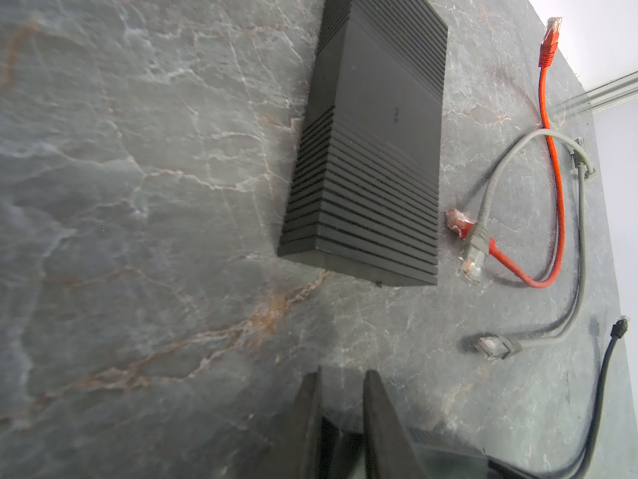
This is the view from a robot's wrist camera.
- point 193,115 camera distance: 10 cm.
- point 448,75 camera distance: 20 cm.
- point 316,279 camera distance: 12 cm.
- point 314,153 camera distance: 10 cm.
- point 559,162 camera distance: 34 cm.
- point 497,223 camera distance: 22 cm.
